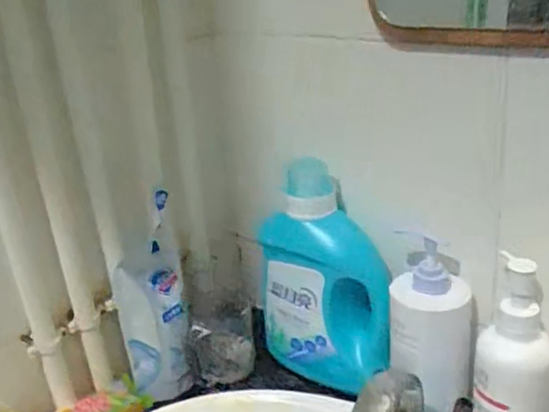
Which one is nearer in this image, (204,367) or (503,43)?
(503,43)

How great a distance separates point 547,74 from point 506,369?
27.6 centimetres

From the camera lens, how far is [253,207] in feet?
2.57

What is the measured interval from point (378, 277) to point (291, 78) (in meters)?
0.29

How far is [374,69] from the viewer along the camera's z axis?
715 mm

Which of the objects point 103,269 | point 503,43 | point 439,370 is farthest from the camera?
point 103,269

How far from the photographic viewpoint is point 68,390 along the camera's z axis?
0.75 m

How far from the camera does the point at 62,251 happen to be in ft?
2.46

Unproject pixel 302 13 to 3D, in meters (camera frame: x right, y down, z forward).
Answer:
(0.031, -0.210, 0.680)

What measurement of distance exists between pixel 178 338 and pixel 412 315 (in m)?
0.29

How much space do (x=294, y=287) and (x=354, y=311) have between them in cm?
7.7

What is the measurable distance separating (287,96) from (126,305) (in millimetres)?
354

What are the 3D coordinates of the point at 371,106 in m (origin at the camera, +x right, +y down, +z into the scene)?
(0.123, -0.126, 0.795)

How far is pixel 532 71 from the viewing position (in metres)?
0.56

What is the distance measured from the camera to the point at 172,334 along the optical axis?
0.75 m

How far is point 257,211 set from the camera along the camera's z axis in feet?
2.54

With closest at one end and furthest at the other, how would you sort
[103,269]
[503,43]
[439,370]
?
[503,43], [439,370], [103,269]

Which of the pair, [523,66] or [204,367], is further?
[204,367]

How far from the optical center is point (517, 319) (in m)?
0.59

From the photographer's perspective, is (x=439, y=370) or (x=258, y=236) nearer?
(x=439, y=370)

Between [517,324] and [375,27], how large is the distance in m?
0.32

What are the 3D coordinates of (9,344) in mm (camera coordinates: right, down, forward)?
(-315, 164, 729)

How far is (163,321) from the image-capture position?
29.26 inches
